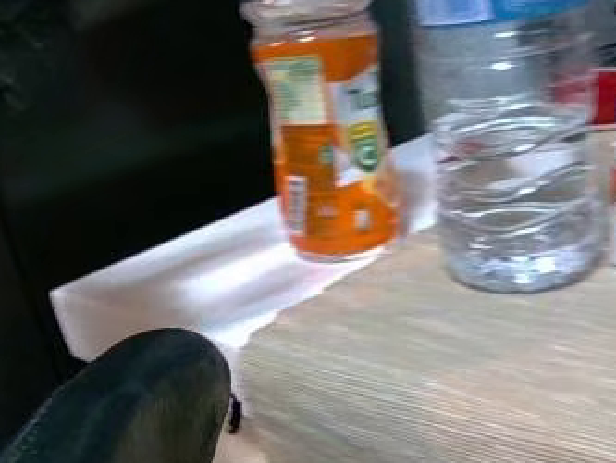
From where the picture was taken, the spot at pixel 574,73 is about 25 cm away.
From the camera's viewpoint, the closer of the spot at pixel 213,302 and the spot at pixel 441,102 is the spot at pixel 441,102.
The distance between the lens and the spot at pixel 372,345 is 27 cm.
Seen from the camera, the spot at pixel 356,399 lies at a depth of 24 cm.
